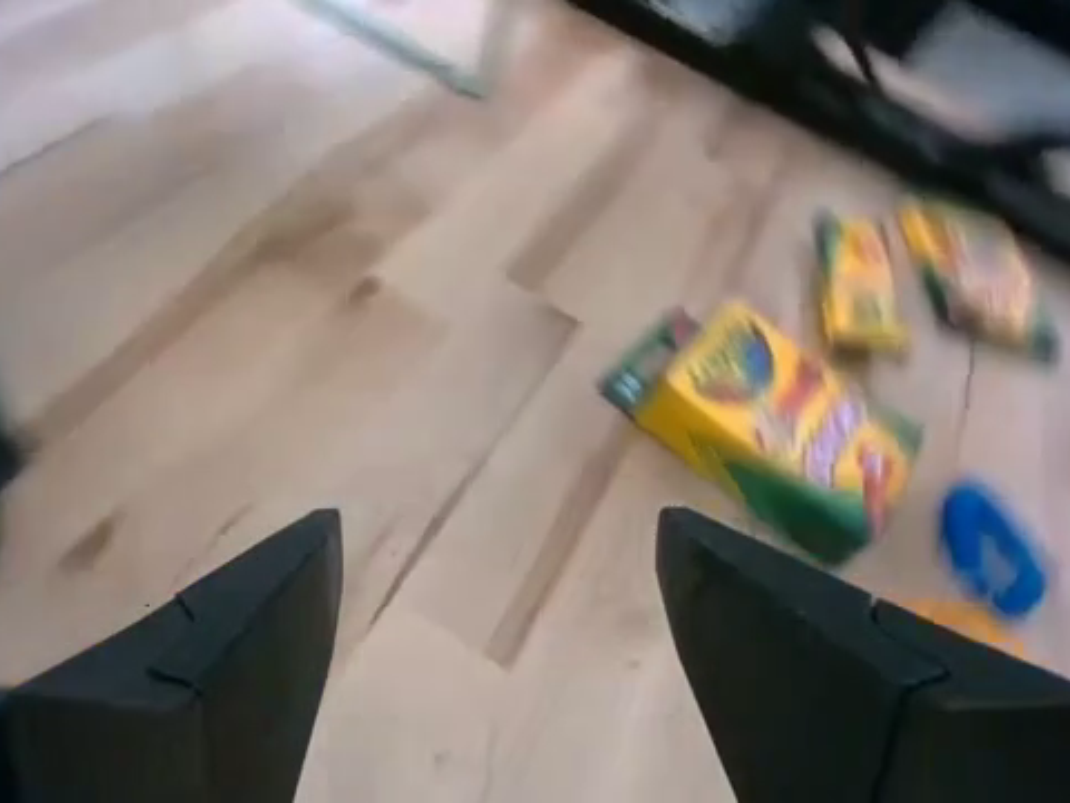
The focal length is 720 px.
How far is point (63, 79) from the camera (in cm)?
33.4
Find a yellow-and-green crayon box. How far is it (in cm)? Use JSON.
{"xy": [730, 393], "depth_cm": 28.2}
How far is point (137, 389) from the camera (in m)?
0.250
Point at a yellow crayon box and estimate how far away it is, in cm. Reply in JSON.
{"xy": [863, 324], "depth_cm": 34.4}
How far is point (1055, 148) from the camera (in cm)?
44.1
